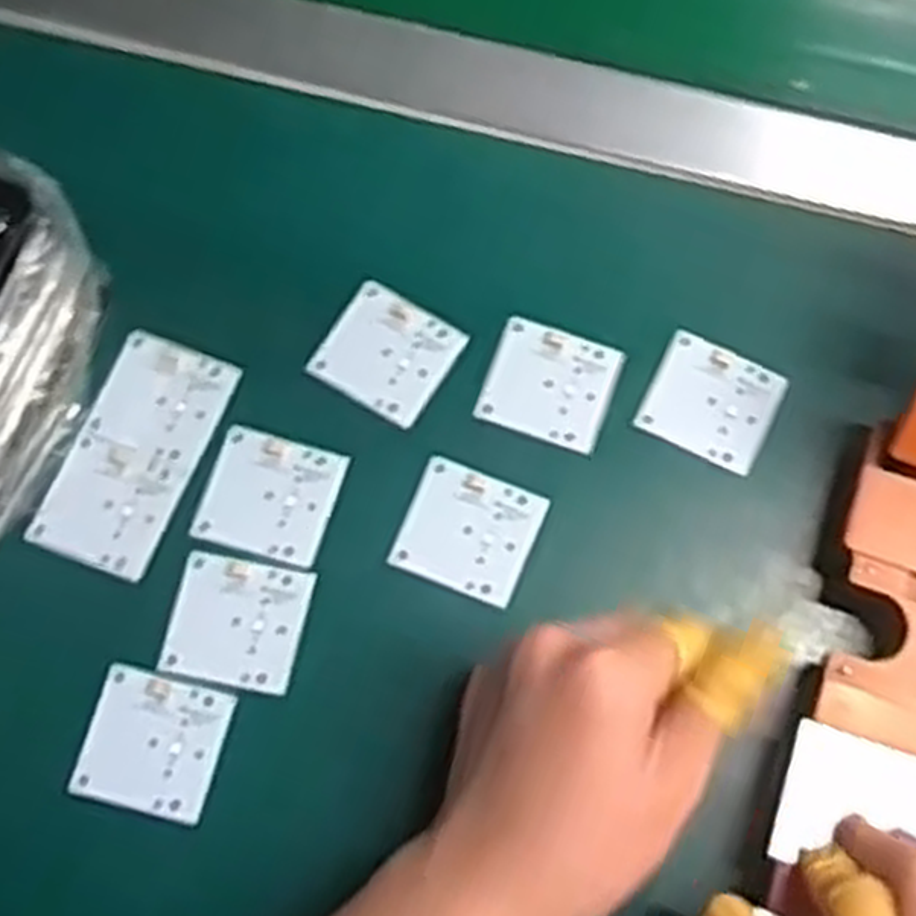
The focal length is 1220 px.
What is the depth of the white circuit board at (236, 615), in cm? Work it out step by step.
Edge pixels: (172, 608), (301, 638)
Physical size: about 4.9 cm
Size in pixels = sqrt((301 - 172)^2 + (638 - 608)^2) = 132 px
Depth = focal length * physical size / size in pixels = 1220 * 4.9 / 132 = 45.3 cm
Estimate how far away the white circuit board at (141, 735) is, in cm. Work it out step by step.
Edge pixels: (171, 679), (131, 812)
Physical size: about 5.0 cm
Size in pixels = sqrt((171 - 131)^2 + (812 - 679)^2) = 139 px
Depth = focal length * physical size / size in pixels = 1220 * 5.0 / 139 = 43.9 cm
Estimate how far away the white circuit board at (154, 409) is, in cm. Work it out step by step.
Edge pixels: (107, 375), (219, 421)
Physical size: about 4.9 cm
Size in pixels = sqrt((219 - 107)^2 + (421 - 375)^2) = 121 px
Depth = focal length * physical size / size in pixels = 1220 * 4.9 / 121 = 49.4 cm
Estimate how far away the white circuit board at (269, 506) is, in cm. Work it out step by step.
Edge pixels: (208, 479), (330, 517)
Physical size: about 4.9 cm
Size in pixels = sqrt((330 - 208)^2 + (517 - 479)^2) = 128 px
Depth = focal length * physical size / size in pixels = 1220 * 4.9 / 128 = 46.7 cm
